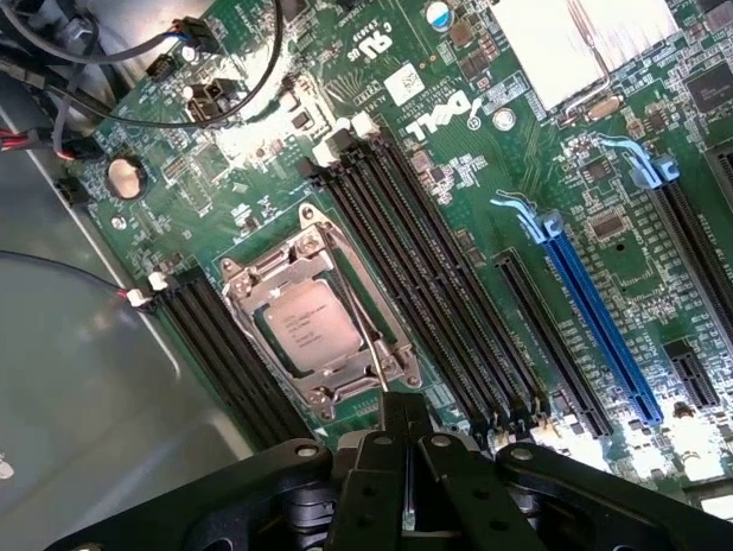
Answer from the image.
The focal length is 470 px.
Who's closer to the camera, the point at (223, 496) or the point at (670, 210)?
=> The point at (223, 496).
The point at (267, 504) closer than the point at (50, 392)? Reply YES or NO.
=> YES.
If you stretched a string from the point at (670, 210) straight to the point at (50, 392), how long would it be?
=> 0.264 m.
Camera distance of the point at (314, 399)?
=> 0.246 m.
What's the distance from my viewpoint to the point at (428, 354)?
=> 0.216 m.
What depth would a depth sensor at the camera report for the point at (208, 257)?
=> 0.245 m.
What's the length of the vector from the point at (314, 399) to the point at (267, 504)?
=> 0.153 m.
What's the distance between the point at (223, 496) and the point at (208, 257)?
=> 0.176 m.
